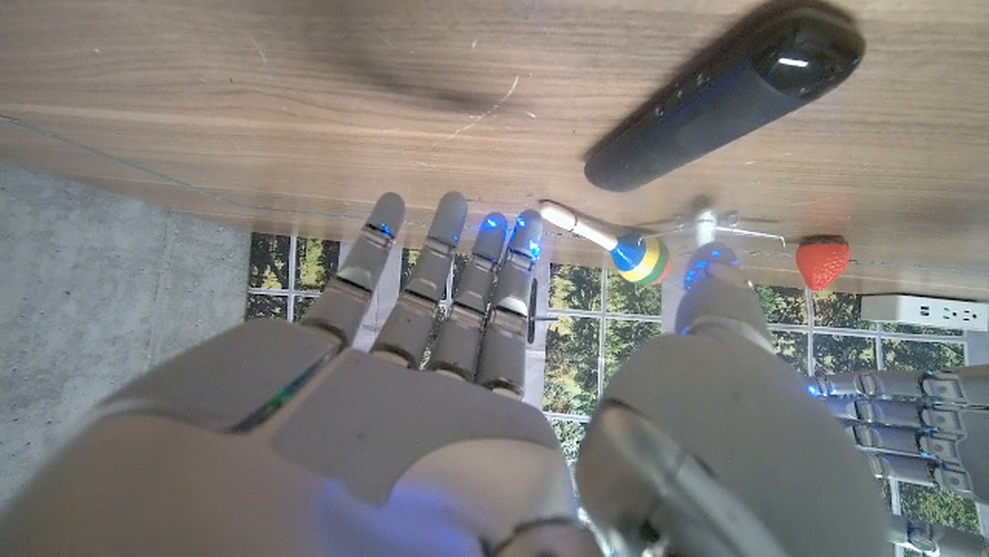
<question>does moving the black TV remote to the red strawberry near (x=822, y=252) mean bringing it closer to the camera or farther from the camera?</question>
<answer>Farther</answer>
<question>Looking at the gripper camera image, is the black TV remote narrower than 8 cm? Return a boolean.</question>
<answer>True</answer>
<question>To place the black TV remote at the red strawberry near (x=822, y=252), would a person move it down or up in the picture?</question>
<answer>Down</answer>
